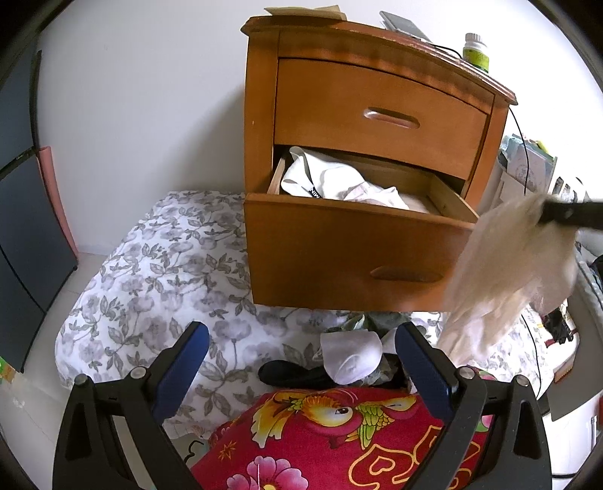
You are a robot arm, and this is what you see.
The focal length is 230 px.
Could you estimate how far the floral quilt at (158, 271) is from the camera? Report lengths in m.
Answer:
0.471 meters
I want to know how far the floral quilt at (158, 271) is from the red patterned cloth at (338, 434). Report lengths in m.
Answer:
0.503 meters
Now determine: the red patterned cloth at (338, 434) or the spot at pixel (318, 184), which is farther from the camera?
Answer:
The spot at pixel (318, 184)
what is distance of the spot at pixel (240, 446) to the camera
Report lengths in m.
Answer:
0.140 meters
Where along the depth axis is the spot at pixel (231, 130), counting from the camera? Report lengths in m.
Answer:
0.658 meters
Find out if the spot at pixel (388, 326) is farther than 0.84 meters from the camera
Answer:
Nope
